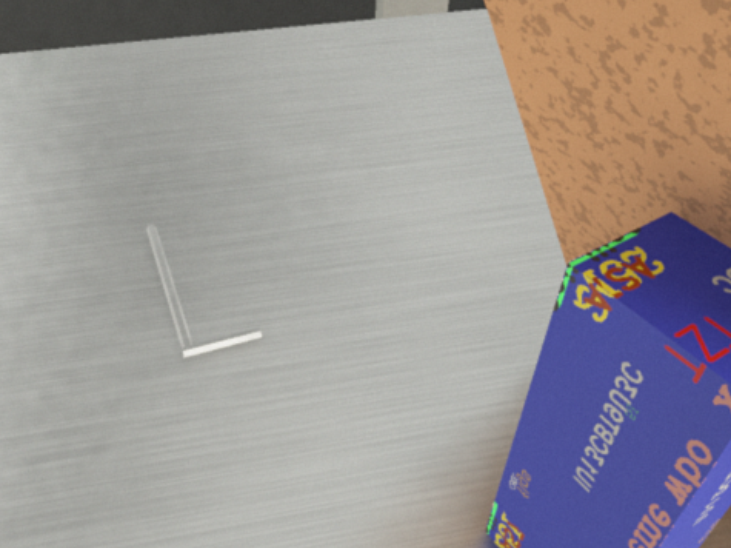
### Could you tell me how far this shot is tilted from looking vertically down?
48°.

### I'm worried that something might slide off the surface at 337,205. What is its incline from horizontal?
0°.

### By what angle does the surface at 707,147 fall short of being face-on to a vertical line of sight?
61°.

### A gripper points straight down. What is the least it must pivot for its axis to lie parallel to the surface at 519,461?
0°.

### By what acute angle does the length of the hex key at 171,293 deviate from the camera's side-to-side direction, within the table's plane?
68°.

